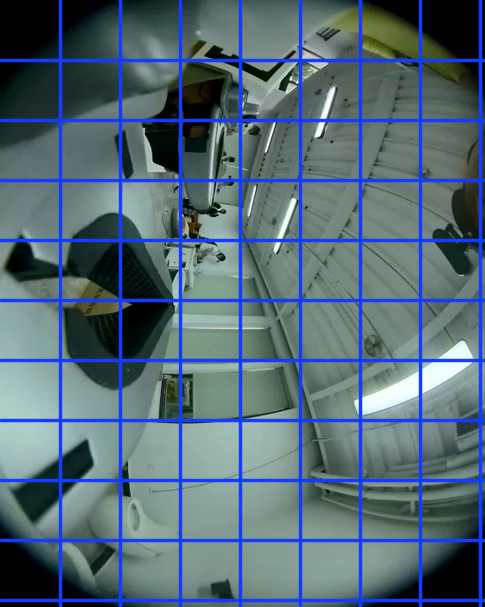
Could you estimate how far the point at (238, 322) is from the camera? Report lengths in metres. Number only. 2.87
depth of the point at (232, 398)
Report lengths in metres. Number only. 1.97
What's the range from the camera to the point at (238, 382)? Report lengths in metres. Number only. 2.16
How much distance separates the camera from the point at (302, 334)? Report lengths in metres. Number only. 2.52
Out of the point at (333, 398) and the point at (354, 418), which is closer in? point at (354, 418)
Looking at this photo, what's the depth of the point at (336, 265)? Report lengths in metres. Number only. 1.81
